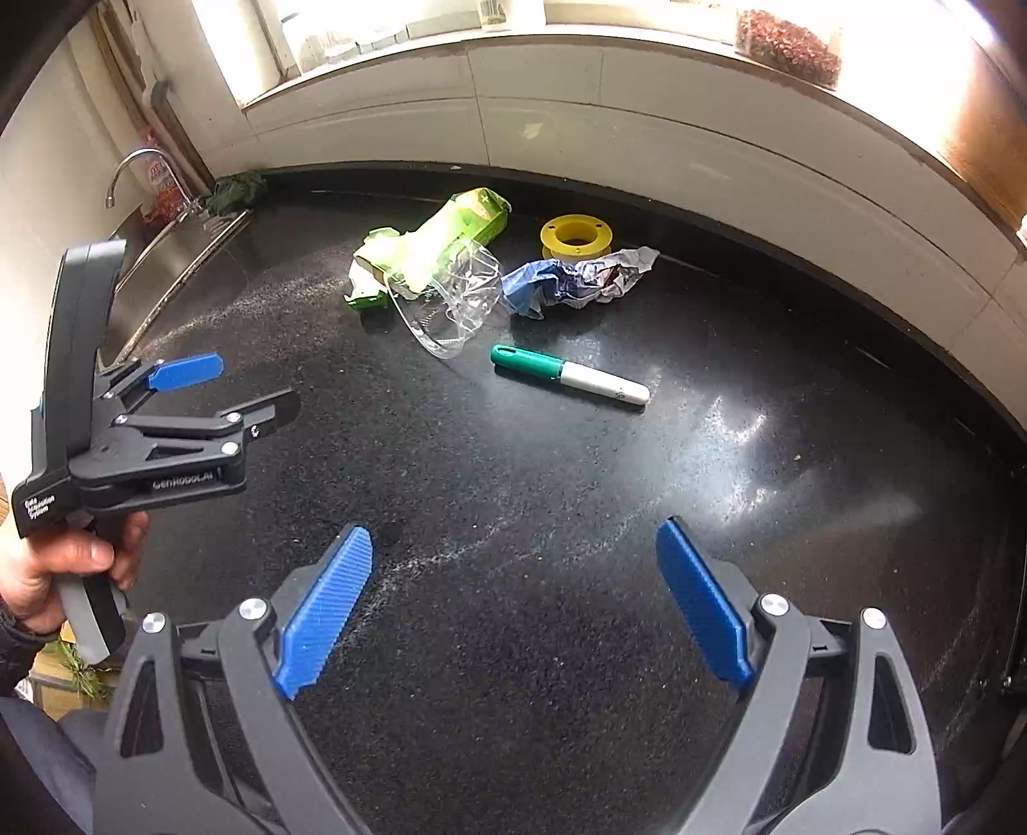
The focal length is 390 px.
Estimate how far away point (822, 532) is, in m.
0.175
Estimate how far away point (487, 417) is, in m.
0.238
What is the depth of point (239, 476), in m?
0.128
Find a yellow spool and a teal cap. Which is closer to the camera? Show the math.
Yellow spool: at (572, 239), depth ≈ 29.6 cm
Teal cap: at (543, 367), depth ≈ 23.5 cm
Compare the depths: 23.5 < 29.6
Answer: teal cap
